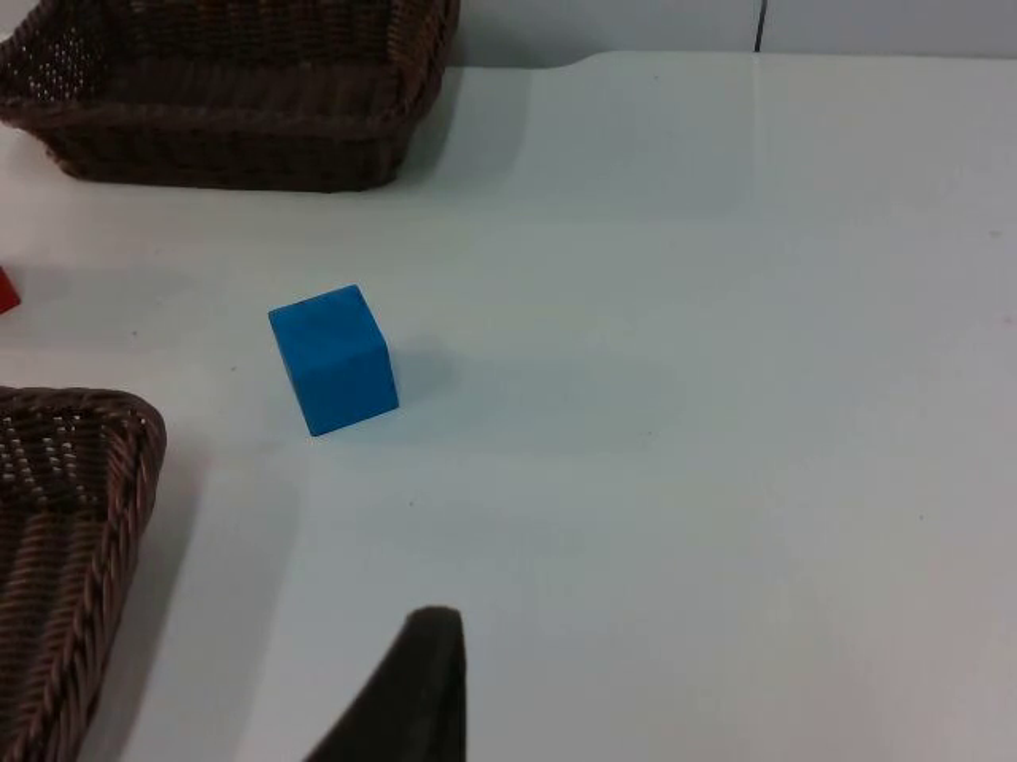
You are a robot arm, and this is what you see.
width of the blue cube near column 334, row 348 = 0.048 metres.
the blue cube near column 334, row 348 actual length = 0.068 metres.
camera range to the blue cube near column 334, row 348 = 0.477 metres.
